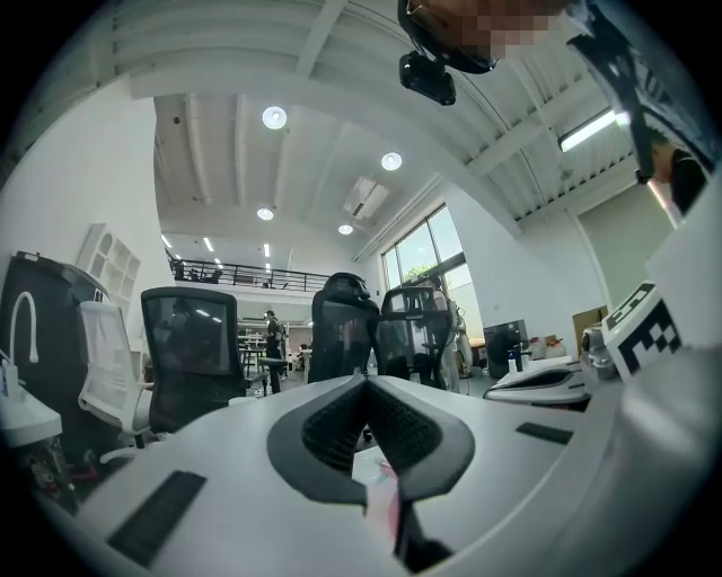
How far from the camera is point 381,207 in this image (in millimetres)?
5162

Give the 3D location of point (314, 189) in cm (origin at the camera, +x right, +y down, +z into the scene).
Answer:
(-148.1, -303.8, 466.2)

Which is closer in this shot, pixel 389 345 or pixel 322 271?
pixel 389 345

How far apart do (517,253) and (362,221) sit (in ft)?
15.331

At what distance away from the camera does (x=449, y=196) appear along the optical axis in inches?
142.18

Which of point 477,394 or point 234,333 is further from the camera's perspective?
point 477,394

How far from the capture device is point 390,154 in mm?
3315

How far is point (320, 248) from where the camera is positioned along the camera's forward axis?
6.095 meters

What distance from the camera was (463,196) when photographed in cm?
329.0

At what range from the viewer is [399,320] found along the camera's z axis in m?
0.922

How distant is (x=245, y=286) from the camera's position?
4800 mm

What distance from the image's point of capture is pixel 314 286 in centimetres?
557.9

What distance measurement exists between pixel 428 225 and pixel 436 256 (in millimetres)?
954

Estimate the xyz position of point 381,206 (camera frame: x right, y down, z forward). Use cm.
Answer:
(61.3, -264.9, 512.6)

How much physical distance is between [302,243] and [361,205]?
101.67 inches

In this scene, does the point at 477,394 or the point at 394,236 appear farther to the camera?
the point at 394,236

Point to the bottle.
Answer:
[390, 504]

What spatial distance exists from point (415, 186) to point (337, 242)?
3412 millimetres
